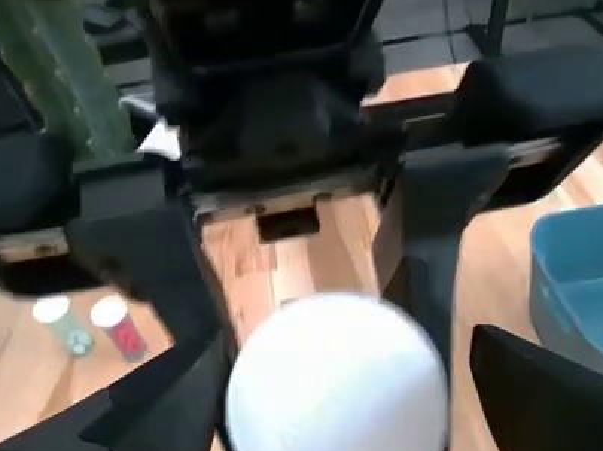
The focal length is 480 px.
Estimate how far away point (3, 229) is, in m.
0.12
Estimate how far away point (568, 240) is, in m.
0.39
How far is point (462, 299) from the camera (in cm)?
42.7
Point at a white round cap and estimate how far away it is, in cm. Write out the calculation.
Pixel: (337, 393)
Endpoints: (227, 406), (447, 406)
Size in the image = 447 − 227 = 220 px
Physical size ≈ 4.7 cm
Distance = focal length × physical size / size in the image = 480 × 4.7 / 220 = 10.3 cm
